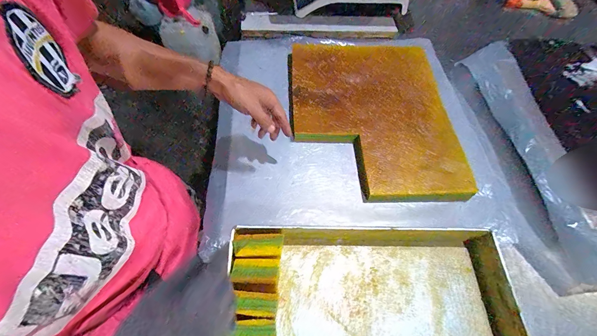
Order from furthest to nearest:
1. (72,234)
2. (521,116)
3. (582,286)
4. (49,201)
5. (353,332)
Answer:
(521,116), (582,286), (353,332), (72,234), (49,201)

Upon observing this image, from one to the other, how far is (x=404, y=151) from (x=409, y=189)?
9.7 cm

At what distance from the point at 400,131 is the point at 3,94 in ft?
2.053

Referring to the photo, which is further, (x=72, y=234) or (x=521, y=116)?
(x=521, y=116)

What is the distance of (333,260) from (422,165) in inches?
11.03

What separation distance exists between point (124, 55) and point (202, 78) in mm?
109

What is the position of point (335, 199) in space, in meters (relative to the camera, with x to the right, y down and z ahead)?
(0.074, 0.063, 0.567)

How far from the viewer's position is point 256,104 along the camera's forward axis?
0.459 m

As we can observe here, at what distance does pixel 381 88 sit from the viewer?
0.710 meters

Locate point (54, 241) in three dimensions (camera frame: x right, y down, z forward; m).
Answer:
(-0.190, 0.057, 0.217)

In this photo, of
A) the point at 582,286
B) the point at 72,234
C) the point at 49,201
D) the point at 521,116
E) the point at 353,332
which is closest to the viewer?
the point at 49,201

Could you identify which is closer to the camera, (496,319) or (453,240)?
(496,319)

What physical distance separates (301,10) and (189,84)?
53.6cm

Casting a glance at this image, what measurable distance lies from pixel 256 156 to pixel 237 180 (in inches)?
2.70

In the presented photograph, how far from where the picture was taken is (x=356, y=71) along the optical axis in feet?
2.413

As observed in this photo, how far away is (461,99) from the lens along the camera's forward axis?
2.681ft

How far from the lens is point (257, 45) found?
2.693 feet

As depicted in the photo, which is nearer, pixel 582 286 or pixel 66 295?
pixel 66 295

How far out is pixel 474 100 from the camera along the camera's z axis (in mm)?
788

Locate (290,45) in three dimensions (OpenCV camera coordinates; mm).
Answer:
(-23, -342, 784)

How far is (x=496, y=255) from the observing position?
47.7 cm

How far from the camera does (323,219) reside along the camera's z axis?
536mm

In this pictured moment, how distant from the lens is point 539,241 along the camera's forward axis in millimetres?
541
